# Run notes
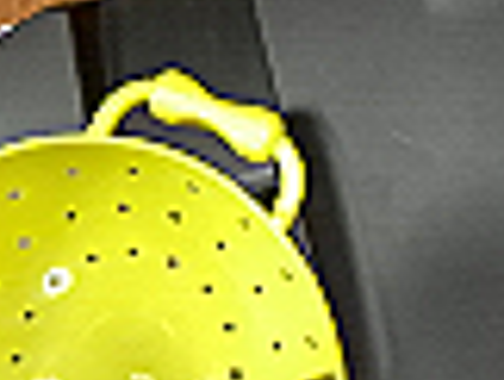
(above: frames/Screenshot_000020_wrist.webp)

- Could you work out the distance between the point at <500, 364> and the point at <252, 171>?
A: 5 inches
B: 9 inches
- B
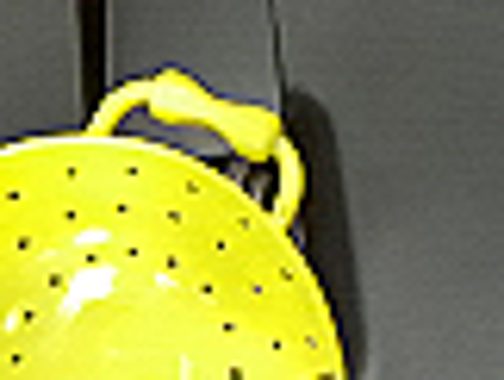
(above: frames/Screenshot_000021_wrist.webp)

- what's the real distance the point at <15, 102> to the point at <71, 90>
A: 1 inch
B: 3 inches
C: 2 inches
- B
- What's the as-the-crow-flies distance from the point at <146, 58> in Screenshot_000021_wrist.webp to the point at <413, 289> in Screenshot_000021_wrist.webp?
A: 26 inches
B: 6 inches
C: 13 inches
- C
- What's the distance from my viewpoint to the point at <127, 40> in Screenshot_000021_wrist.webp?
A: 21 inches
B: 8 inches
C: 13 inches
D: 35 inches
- A
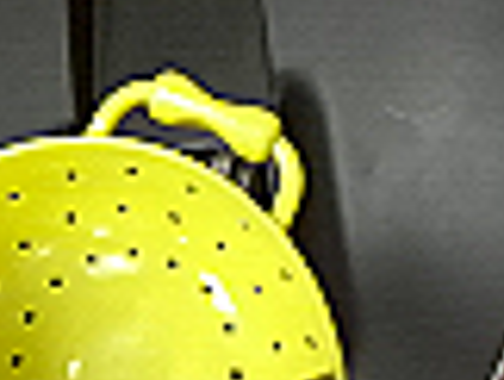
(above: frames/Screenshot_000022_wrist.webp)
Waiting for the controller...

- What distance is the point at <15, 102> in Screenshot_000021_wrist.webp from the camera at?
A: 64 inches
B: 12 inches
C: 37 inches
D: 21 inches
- D
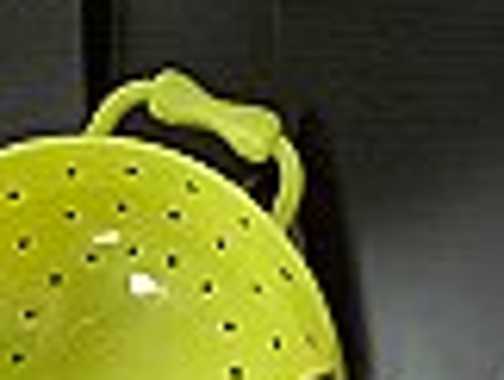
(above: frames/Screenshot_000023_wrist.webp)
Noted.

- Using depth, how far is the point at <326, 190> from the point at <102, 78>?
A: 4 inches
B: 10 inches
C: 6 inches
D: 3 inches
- B
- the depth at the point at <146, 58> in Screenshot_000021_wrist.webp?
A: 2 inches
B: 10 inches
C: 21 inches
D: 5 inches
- C
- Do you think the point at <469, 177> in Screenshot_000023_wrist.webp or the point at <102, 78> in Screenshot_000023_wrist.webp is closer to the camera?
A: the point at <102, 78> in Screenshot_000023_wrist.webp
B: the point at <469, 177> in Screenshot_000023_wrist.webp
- B
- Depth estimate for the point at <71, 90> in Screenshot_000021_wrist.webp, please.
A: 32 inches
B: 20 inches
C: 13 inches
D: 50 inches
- B
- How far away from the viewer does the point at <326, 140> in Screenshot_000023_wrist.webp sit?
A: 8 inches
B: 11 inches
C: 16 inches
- C
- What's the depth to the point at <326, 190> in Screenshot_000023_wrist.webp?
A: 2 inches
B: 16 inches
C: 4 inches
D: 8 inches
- B
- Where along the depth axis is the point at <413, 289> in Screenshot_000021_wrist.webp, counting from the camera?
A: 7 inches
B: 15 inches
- B
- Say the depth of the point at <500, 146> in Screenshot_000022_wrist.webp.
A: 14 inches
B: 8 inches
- A
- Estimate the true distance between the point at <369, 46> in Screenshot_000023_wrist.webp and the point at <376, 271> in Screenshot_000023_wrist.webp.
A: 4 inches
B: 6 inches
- B
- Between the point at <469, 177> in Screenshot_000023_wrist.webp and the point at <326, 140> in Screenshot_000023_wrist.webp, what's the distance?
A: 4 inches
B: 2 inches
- A
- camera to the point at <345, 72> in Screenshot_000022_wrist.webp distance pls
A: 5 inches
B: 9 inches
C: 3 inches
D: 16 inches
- D
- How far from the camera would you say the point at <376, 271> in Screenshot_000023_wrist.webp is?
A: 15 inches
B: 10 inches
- A
